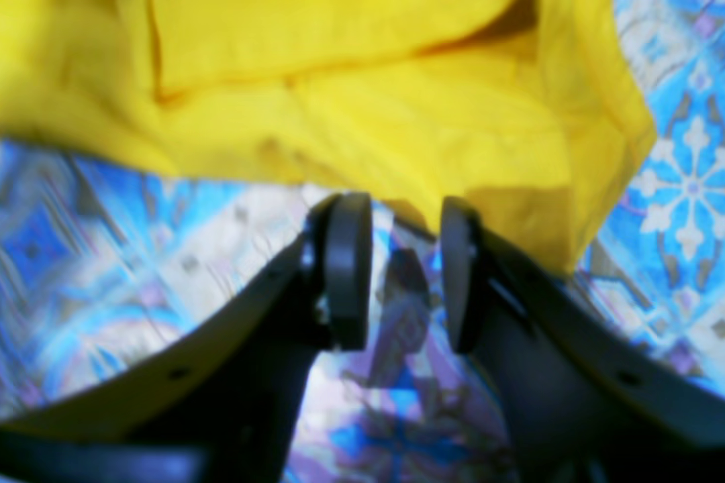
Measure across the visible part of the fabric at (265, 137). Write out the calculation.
Physical size ≈ 31.0 cm
Edges: (13, 137), (652, 137)
Size in pixels = 652 − 13 = 639 px
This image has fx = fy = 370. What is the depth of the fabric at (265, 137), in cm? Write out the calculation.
Distance = focal length × physical size ÷ size in pixels = 370 × 31.0 ÷ 639 = 17.9 cm
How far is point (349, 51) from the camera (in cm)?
17.6
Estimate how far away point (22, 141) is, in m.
0.18
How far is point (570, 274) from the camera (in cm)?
17.2
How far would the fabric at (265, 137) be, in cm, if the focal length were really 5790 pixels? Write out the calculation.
Distance = focal length × physical size ÷ size in pixels = 5790 × 31.0 ÷ 639 = 280.9 cm
